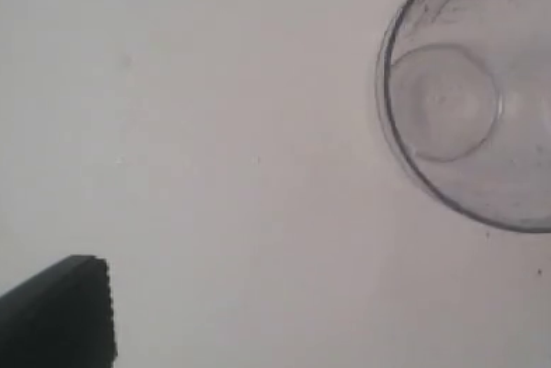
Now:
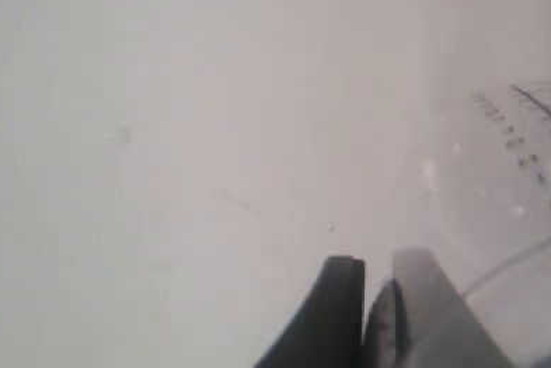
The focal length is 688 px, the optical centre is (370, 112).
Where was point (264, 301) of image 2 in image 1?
[211, 197]
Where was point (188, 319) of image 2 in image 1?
[151, 200]
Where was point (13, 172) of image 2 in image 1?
[53, 65]
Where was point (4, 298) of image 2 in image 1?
[17, 156]
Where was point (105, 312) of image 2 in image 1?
[91, 182]
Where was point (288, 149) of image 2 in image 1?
[255, 92]
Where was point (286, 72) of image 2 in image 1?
[266, 40]
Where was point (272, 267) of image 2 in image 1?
[223, 174]
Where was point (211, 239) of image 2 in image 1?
[184, 144]
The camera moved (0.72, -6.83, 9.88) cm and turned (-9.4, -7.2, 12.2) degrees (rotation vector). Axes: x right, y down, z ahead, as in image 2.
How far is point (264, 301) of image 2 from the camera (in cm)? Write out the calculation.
Same point in image 1: (211, 197)
Lens distortion: small
With the camera's turn undone = (211, 197) rotated by (9.4, 7.2, -12.2) degrees = (310, 106)
Parallax in y = 106 - 301 = -195 px
Pixels from centre = 106 - 112 = -6 px
Depth = (focal length · move down - pixels from centre · move ahead) / parallax = (688 · (-6.83) - (-6) · 9.88) / (-195) = (-4699.04 - (-59.28)) / (-195) = -4639.76 / (-195) = 23.8 cm
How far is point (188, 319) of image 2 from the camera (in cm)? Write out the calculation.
Same point in image 1: (151, 200)
Lens distortion: small
With the camera's turn undone = (151, 200) rotated by (9.4, 7.2, -12.2) degrees = (255, 120)
Parallax in y = 120 - 319 = -199 px
Pixels from centre = 120 - 112 = 8 px
Depth = (focal length · move down - pixels from centre · move ahead) / parallax = (688 · (-6.83) - 8 · 9.88) / (-199) = (-4699.04 - 79.04) / (-199) = -4778.08 / (-199) = 24.0 cm
